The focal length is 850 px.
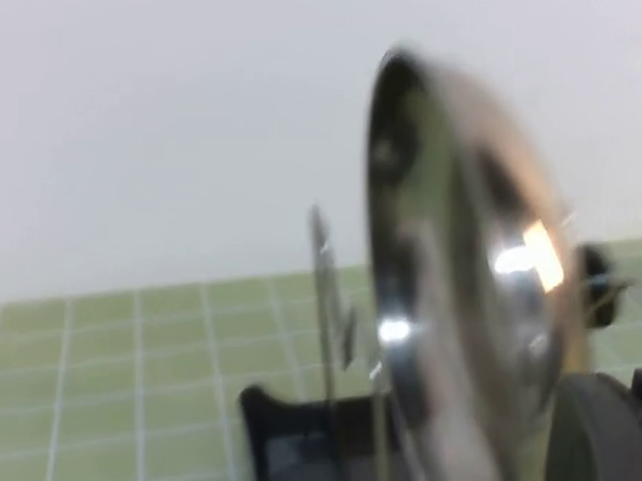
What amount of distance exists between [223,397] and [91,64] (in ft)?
0.744

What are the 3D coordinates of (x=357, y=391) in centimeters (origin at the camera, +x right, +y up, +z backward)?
(2.2, -9.2, -52.1)

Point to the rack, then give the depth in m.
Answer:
[291,446], 0.472 m

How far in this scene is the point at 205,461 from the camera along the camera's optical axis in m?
0.466

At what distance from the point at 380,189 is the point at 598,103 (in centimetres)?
23.4

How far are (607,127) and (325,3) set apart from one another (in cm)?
22.9

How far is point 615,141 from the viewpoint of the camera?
2.066 ft

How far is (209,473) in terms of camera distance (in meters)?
0.458

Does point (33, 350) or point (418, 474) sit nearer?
point (418, 474)

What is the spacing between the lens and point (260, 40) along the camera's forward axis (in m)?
0.548

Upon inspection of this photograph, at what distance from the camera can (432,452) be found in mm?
429

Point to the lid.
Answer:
(457, 292)

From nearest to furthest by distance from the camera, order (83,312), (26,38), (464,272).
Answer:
1. (464,272)
2. (26,38)
3. (83,312)

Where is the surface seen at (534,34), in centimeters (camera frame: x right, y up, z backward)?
(14.2, 13.8, -57.6)

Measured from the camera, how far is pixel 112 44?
1.748 feet

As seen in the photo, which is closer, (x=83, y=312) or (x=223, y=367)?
(x=223, y=367)

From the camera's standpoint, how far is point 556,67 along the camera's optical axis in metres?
0.591

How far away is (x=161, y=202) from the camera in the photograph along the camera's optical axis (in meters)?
0.598

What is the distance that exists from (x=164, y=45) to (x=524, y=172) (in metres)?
0.300
